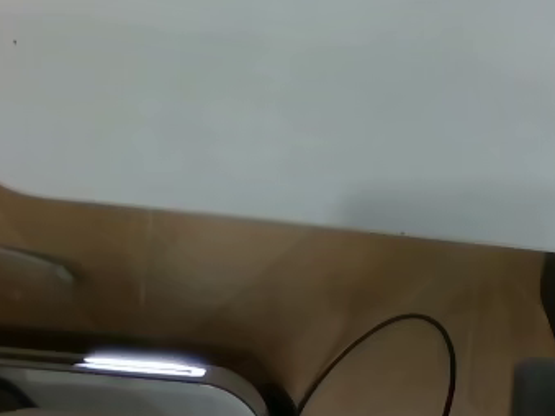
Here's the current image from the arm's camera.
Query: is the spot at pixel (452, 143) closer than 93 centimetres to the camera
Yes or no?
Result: yes
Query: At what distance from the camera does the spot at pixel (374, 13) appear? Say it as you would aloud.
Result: forty-one centimetres
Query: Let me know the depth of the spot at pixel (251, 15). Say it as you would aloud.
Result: forty-one centimetres
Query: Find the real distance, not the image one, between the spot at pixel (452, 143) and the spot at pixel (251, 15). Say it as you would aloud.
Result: ten centimetres
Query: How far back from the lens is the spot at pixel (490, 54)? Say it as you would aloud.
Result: forty-one centimetres
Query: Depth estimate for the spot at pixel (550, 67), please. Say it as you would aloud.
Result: forty-one centimetres
